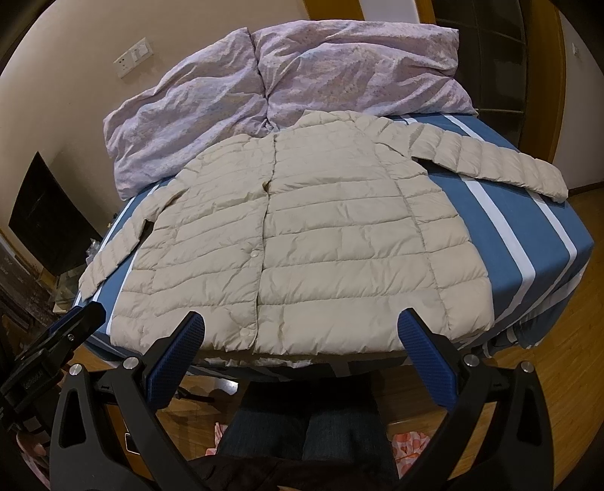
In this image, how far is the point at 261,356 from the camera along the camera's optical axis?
0.724 feet

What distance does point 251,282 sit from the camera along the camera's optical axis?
261mm

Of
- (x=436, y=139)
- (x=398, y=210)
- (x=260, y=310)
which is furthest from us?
(x=436, y=139)

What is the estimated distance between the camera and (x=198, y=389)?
1.005m

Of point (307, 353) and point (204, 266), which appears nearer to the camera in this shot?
point (307, 353)

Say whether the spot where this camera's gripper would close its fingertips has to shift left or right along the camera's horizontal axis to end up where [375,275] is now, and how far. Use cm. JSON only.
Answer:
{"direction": "right", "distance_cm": 7.7}

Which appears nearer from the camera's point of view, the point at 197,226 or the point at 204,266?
the point at 204,266

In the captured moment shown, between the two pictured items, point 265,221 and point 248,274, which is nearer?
point 248,274

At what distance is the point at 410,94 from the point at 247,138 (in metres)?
0.452

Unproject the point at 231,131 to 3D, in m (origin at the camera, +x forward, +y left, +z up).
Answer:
(0.581, 0.201, 0.329)

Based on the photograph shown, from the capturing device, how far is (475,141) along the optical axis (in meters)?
0.356

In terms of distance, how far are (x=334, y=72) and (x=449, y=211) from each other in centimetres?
45.0

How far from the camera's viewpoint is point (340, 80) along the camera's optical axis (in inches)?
18.45

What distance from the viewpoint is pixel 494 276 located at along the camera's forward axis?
0.205 metres

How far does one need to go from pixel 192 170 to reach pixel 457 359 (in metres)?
0.640

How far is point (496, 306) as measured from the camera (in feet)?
0.669

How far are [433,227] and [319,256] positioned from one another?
145mm

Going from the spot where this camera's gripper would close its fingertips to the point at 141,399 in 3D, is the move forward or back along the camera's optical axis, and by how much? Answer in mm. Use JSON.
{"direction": "back", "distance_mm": 80}

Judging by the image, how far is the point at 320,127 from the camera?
1.664 feet

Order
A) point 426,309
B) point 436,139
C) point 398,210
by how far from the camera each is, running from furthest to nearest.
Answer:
point 436,139
point 398,210
point 426,309

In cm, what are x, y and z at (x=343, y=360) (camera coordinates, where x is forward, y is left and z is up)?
(20.8, -4.1, -11.3)

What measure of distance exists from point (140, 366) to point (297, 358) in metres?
0.171

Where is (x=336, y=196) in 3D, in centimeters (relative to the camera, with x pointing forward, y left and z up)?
(31.9, -4.9, 7.0)

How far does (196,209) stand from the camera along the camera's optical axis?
408 millimetres

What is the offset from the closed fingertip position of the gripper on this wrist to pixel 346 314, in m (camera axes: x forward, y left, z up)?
(0.085, -0.042, -0.029)

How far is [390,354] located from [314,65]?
0.618 metres

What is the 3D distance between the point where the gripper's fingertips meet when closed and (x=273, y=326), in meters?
0.112
